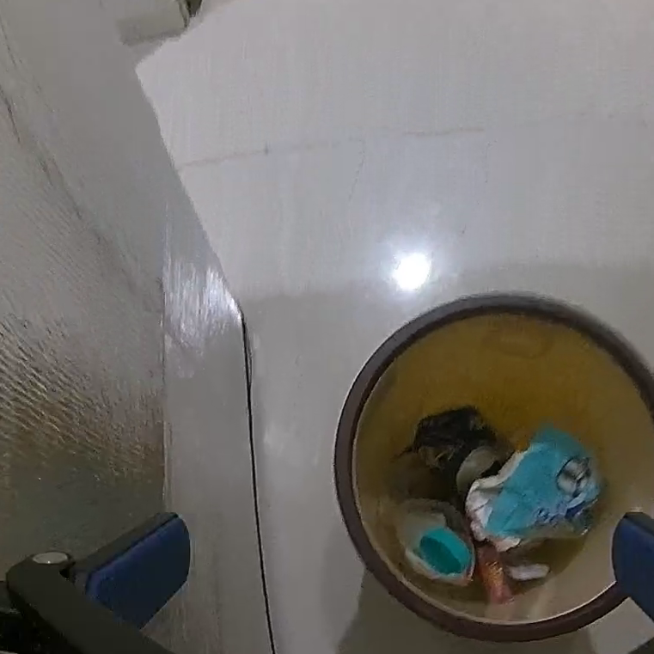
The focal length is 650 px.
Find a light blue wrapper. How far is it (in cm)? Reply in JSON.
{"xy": [540, 485], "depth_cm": 53.5}
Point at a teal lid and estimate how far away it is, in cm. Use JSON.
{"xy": [436, 549], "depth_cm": 56.8}
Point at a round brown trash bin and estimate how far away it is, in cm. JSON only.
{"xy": [651, 395], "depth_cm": 45.2}
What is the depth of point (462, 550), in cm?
56.5
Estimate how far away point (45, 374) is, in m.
0.205
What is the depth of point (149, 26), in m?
0.886
